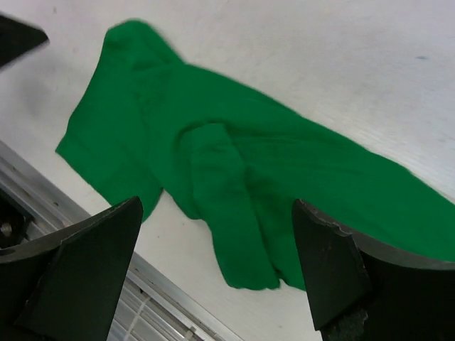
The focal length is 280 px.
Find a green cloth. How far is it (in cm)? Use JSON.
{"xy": [158, 122], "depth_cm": 32.1}
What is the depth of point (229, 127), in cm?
28.3
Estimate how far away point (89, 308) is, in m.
0.095
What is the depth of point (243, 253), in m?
0.272
